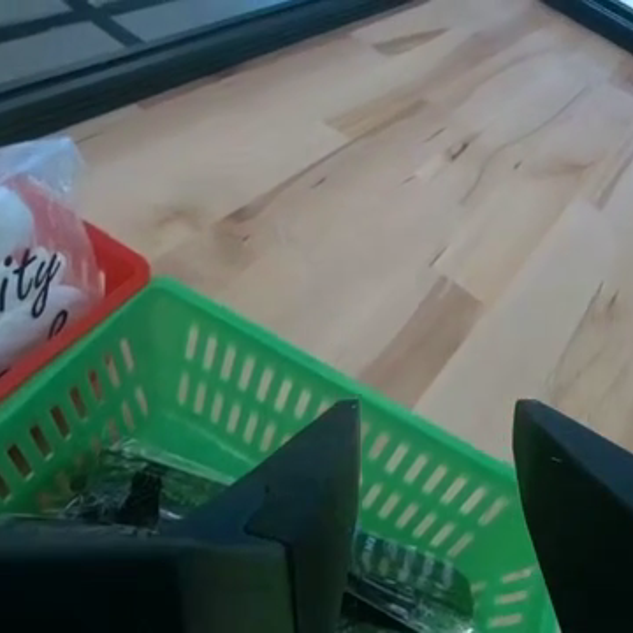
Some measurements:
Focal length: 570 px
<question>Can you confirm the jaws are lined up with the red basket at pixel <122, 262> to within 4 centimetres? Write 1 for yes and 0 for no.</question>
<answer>0</answer>
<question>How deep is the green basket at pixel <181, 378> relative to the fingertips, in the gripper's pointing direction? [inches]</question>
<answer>3.2 inches</answer>
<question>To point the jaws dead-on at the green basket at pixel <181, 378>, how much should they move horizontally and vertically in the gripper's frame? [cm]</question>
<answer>8.4 centimetres to the left and 3.0 centimetres down</answer>
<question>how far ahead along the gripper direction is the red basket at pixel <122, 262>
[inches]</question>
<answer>3.1 inches</answer>
